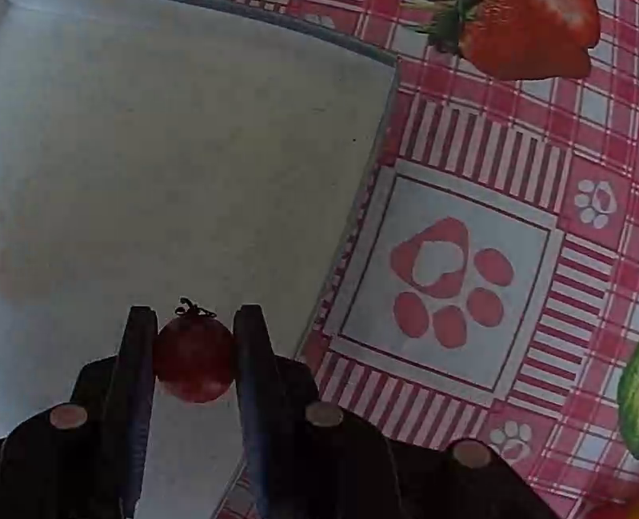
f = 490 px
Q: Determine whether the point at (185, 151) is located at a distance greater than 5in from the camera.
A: yes
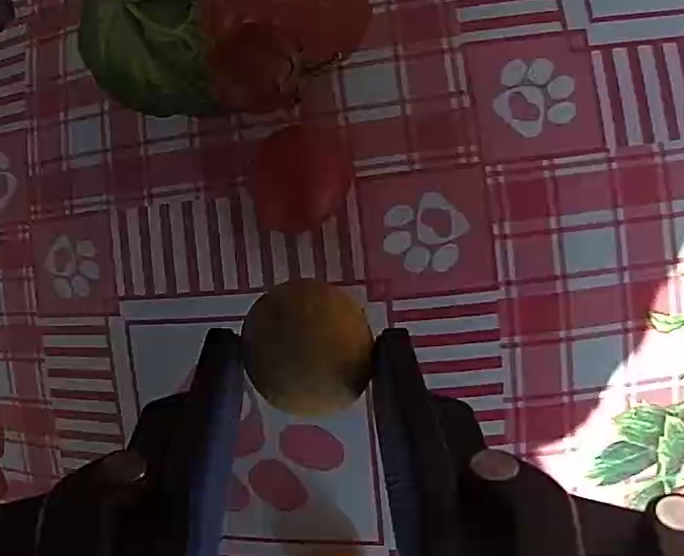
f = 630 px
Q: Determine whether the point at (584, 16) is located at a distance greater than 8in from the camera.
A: no
